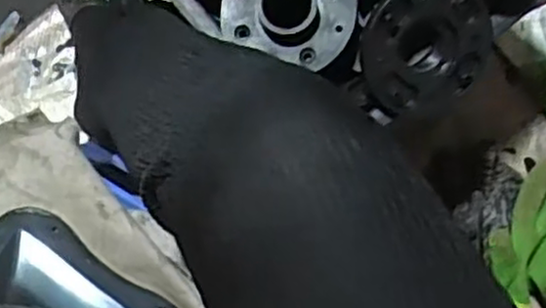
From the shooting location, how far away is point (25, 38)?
825mm

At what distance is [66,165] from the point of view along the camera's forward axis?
0.544 m

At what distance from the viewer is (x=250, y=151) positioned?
36.2cm

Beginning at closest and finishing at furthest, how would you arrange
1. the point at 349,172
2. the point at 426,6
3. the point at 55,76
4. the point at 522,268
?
the point at 349,172
the point at 426,6
the point at 522,268
the point at 55,76

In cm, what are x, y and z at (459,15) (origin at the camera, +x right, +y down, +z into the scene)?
(13.2, -9.8, 54.2)

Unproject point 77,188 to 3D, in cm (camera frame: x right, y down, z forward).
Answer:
(-14.7, 2.6, 53.8)

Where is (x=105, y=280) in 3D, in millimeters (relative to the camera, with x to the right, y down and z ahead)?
(-127, 95, 540)

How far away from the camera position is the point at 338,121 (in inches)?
14.35

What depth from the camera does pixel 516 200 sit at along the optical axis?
0.757 metres

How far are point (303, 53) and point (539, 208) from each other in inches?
13.33

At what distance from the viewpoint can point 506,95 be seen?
0.789 m

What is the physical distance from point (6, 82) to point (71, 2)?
13.9 cm

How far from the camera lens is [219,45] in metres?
0.469

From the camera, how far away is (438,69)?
1.823 ft

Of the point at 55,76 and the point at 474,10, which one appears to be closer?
the point at 474,10

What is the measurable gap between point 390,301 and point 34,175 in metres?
0.319

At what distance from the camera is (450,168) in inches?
30.42

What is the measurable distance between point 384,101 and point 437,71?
4.6 centimetres

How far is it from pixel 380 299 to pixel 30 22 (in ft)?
2.058

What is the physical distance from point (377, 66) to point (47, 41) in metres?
0.446

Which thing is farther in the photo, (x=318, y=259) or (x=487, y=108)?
(x=487, y=108)

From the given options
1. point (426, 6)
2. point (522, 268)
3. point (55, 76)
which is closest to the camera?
point (426, 6)

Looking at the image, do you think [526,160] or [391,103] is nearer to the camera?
[391,103]
